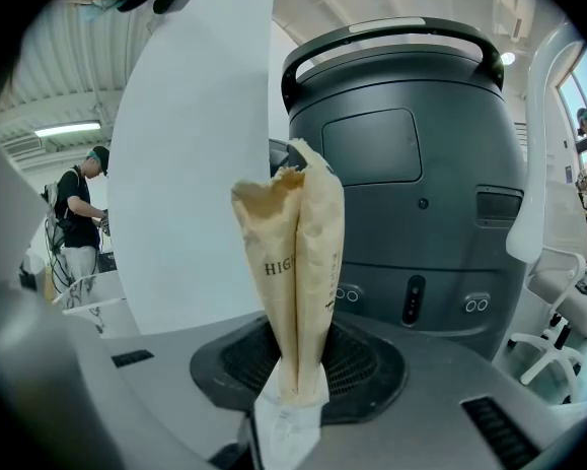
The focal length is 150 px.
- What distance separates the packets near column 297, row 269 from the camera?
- It's roughly 6.6 cm from the lens.
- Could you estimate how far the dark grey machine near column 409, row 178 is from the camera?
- The dark grey machine near column 409, row 178 sits about 18.5 cm away.
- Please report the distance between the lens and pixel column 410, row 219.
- I'd say 19.4 cm.
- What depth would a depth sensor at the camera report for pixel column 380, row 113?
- I'd estimate 18.7 cm.
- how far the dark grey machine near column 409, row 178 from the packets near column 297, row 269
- My estimate is 22.9 cm.
